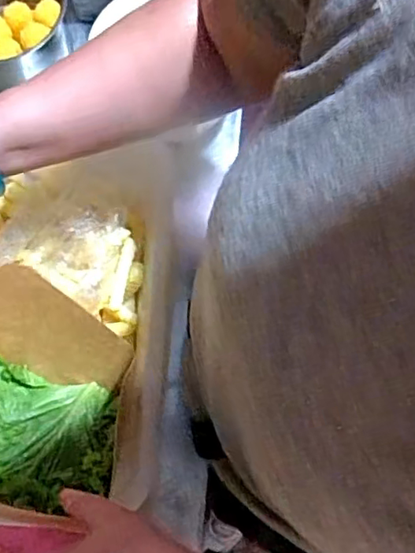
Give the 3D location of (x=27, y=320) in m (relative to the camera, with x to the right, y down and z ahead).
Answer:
(-0.150, 0.036, 0.467)

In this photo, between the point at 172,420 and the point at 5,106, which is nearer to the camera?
the point at 5,106

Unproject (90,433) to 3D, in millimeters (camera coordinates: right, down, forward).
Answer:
(-96, 130, 465)

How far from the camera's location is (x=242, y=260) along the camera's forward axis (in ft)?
0.937

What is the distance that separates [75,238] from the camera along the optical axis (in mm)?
525

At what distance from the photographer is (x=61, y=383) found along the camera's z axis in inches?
19.94

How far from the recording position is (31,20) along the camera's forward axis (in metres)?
0.623

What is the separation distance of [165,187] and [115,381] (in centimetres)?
21.6

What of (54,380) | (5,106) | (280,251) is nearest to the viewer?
(280,251)

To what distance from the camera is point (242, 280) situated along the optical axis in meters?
0.287

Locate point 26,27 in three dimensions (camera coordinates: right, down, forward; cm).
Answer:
(-19.5, -26.6, 62.1)

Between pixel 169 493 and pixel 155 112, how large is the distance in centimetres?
30.5

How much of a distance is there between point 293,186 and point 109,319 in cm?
32.9

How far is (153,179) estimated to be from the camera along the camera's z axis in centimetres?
59.8

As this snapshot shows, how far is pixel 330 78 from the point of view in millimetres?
247

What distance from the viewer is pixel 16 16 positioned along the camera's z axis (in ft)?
2.026

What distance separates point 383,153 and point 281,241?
0.059 meters

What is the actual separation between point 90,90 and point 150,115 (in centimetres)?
4.4

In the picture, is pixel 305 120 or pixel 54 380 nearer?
pixel 305 120

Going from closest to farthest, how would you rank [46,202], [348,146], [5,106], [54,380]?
[348,146], [5,106], [54,380], [46,202]

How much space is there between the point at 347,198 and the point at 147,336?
34.5 centimetres

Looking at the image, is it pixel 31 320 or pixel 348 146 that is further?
pixel 31 320

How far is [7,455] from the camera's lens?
17.93 inches
